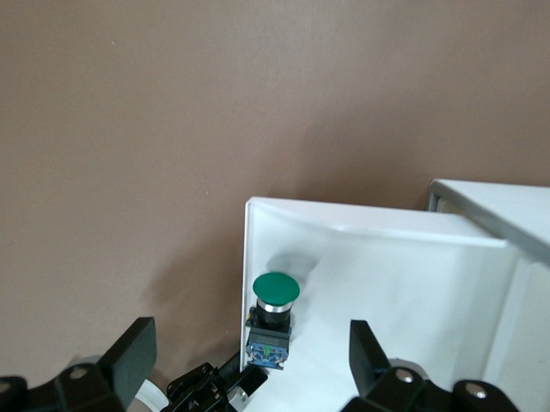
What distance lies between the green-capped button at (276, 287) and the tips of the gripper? The separation between the fingertips and the green-capped button at (276, 287) measures 10.9 cm.
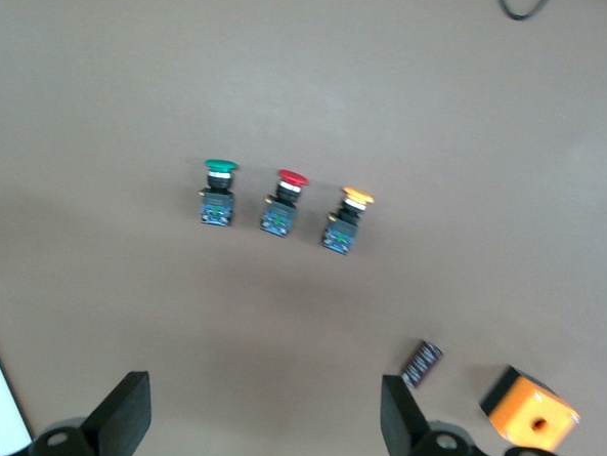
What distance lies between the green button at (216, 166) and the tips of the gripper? The separation between the fingertips and the green button at (216, 166) measures 35.1 cm.
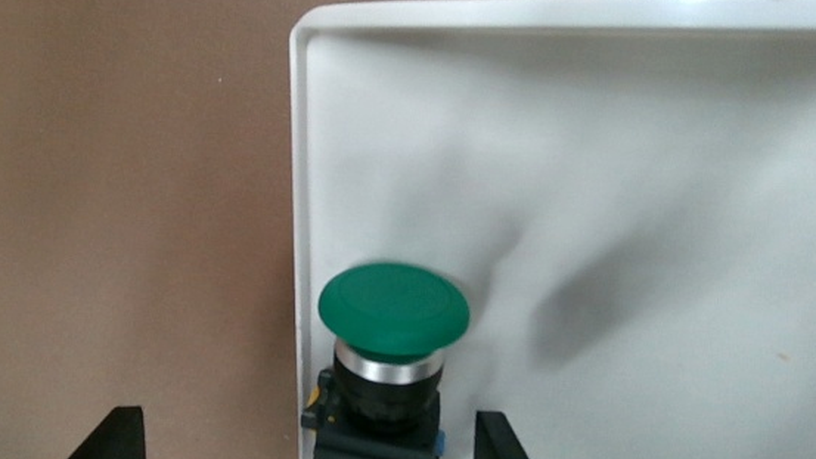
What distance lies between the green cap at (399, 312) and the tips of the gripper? The separation between the fingertips and the green cap at (399, 312) measures 4.2 cm.
